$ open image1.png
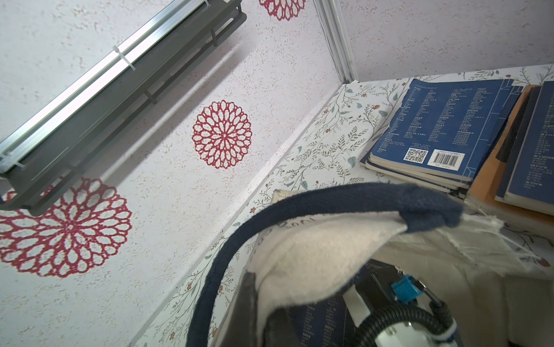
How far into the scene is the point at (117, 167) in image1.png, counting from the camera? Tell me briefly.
It's 409 millimeters away.
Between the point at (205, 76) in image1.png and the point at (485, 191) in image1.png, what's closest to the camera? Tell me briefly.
It's the point at (485, 191) in image1.png.
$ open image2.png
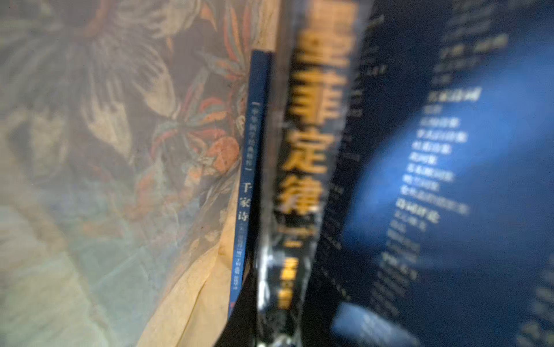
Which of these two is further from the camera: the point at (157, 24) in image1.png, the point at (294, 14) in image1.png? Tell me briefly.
I'd go with the point at (294, 14) in image1.png.
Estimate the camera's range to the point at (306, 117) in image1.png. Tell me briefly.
It's roughly 640 millimeters from the lens.
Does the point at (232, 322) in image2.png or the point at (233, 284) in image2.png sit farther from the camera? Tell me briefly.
Farther: the point at (233, 284) in image2.png
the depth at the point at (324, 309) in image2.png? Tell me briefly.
Looks like 75 millimeters.
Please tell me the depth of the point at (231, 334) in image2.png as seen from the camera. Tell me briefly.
Roughly 59 millimeters from the viewpoint.
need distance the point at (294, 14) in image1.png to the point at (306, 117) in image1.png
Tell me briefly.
It comes to 265 millimeters.
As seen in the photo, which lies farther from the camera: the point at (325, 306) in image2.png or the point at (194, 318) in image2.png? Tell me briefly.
The point at (194, 318) in image2.png is more distant.
